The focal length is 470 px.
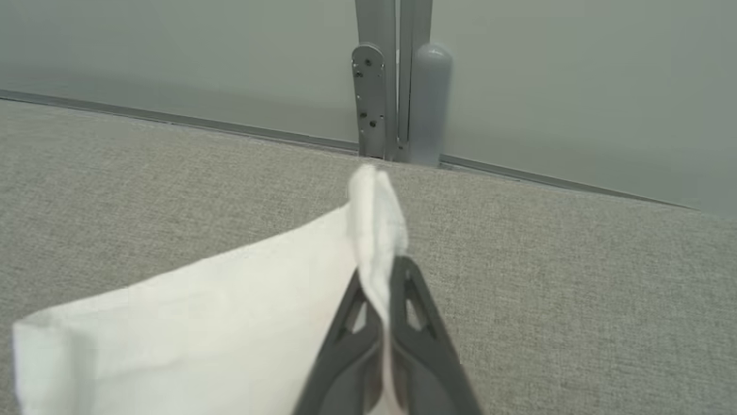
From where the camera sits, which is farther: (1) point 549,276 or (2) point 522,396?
(1) point 549,276

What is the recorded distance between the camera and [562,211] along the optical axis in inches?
10.06

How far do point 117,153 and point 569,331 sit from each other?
0.267 meters

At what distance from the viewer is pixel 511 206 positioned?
0.257m

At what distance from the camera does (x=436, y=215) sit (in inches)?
9.93

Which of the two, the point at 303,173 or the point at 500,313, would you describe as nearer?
the point at 500,313

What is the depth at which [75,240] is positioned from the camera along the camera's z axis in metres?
0.233

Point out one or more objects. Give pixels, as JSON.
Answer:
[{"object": "white sleeve", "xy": [189, 368]}]

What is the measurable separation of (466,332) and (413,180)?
3.84 inches

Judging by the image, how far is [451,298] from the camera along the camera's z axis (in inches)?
8.49

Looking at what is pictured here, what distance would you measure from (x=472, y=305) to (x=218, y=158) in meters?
0.168

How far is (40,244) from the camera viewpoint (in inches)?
9.09

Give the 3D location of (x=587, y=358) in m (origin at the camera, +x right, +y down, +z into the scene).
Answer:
(0.096, 0.066, 0.198)

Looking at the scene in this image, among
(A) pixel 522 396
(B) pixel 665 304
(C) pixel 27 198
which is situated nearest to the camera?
(A) pixel 522 396

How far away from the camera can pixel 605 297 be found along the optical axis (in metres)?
0.218

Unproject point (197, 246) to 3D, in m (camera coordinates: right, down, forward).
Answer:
(-0.085, 0.020, 0.232)

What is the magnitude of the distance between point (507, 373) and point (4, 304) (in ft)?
0.755

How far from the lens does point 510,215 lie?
253 millimetres
